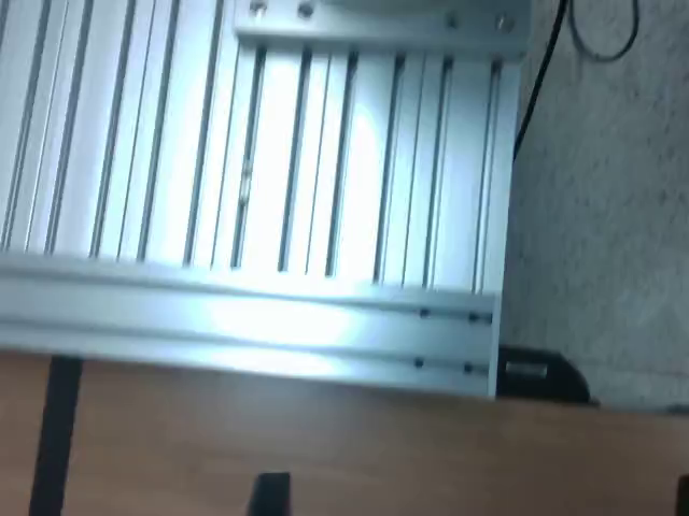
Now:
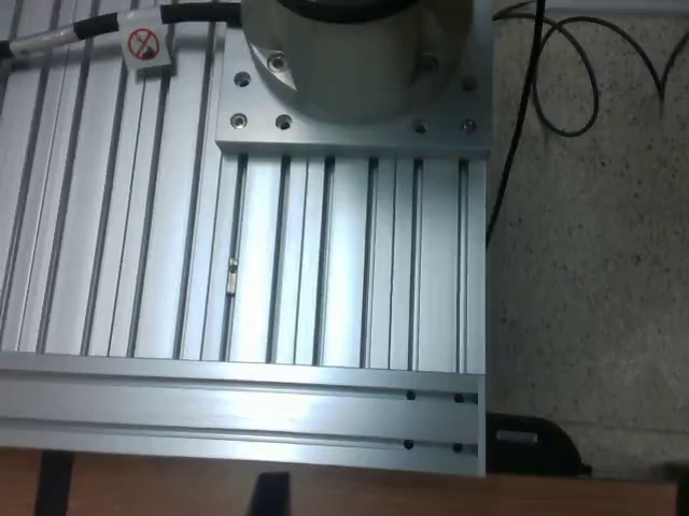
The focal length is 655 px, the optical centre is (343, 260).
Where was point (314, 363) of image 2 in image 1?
[327, 274]
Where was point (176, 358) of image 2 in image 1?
[186, 264]
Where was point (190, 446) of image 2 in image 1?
[198, 352]
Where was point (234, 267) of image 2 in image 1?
[248, 172]
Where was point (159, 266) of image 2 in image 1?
[169, 167]
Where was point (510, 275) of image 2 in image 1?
[530, 209]
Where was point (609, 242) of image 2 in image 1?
[636, 178]
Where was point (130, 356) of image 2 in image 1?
[140, 261]
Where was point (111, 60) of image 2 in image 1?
out of view
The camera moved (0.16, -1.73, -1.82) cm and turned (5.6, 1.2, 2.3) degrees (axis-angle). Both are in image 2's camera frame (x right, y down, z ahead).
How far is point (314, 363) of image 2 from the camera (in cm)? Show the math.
Same point in image 1: (327, 274)
Lens distortion: small
With the camera's turn undone = (327, 274) rotated by (-5.6, -1.2, -2.3) degrees = (315, 339)
Parallax in y = 339 - 363 = -24 px
Pixels from centre = 339 - 260 = 79 px
Depth = (focal length * move down - pixels from centre * move ahead) / parallax = (655 * (-1.73) - 79 * (-1.82)) / (-24) = (-1133.15 - (-143.78)) / (-24) = -989.37 / (-24) = 41.2 cm
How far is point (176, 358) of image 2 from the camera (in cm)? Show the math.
Same point in image 1: (186, 264)
Lens distortion: small
With the camera's turn undone = (186, 264) rotated by (-5.6, -1.2, -2.3) degrees = (172, 335)
Parallax in y = 335 - 358 = -23 px
Pixels from centre = 335 - 260 = 75 px
Depth = (focal length * move down - pixels from centre * move ahead) / parallax = (655 * (-1.73) - 75 * (-1.82)) / (-23) = (-1133.15 - (-136.5)) / (-23) = -996.65 / (-23) = 43.3 cm
